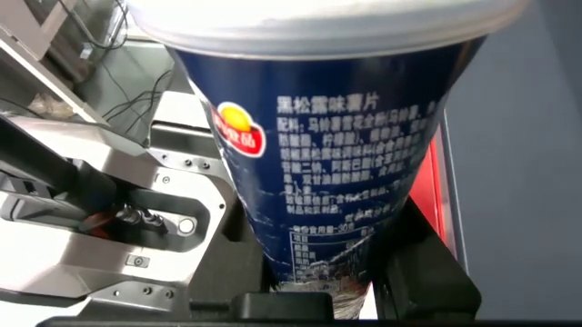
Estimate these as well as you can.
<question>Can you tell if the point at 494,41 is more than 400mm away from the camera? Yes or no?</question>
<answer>No</answer>
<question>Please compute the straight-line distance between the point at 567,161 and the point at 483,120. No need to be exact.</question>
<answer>Around 7cm</answer>
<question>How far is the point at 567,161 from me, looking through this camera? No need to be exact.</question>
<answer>Around 23cm</answer>
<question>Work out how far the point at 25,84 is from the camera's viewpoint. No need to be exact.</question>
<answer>Around 118cm</answer>
